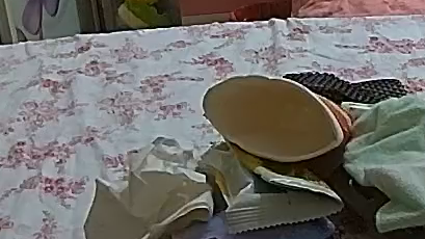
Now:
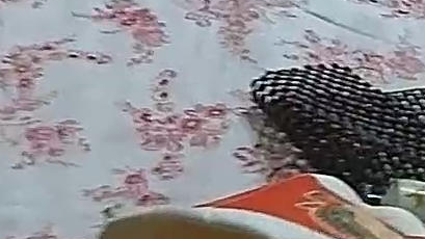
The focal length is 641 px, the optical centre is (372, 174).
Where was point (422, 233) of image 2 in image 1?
[342, 107]
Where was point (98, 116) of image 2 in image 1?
[198, 100]
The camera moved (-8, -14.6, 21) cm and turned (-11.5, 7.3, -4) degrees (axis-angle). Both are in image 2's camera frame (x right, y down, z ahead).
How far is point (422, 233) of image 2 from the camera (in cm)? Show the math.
In image 1: (342, 107)
Lens distortion: small
With the camera's turn undone = (342, 107) rotated by (11.5, -7.3, 4) degrees = (266, -35)
Shift in y = -35 − 233 = -268 px
Pixels from centre = -35 − 174 = -209 px
Depth = (focal length × move down − pixels from centre × move ahead) / shift = (641 × (-14.6) − (-209) × 21) / (-268) = (-9358.6 − (-4389)) / (-268) = -4969.6 / (-268) = 18.5 cm
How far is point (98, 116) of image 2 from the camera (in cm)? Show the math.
In image 1: (198, 100)
Lens distortion: too large to triangulate
Estimated depth ≈ 25.4 cm
